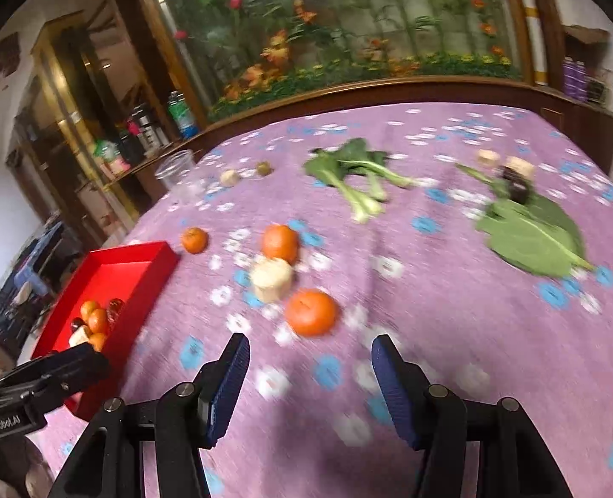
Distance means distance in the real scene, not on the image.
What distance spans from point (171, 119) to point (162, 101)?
0.481 feet

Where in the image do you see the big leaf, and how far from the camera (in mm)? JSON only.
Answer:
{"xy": [529, 236], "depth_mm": 164}

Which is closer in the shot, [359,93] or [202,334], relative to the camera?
[202,334]

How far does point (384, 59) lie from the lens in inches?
38.18

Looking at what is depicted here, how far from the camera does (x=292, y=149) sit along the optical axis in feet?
1.532

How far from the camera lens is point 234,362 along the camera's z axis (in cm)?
9.1

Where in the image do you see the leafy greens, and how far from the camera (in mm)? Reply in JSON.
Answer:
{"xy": [356, 172], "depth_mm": 323}

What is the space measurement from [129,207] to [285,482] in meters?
2.357

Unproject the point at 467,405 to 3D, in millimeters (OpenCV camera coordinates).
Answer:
(53, 50, 62)

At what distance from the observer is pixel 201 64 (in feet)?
3.762

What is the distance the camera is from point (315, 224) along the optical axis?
266 millimetres

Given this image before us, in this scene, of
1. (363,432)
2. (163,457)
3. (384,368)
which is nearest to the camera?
(163,457)

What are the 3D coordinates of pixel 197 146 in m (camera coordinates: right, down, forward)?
(-0.654, -0.631, 1.400)

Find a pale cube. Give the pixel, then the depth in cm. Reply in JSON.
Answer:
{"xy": [272, 278], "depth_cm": 20.3}

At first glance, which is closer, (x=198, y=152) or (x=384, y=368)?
(x=384, y=368)

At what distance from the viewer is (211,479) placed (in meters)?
0.111

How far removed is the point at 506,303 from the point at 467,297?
3.2 centimetres

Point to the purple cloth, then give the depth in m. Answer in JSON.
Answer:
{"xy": [440, 317], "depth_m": 0.157}

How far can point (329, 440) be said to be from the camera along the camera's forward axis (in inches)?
4.70

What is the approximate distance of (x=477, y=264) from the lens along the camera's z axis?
17.7cm

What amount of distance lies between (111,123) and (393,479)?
8.335 feet
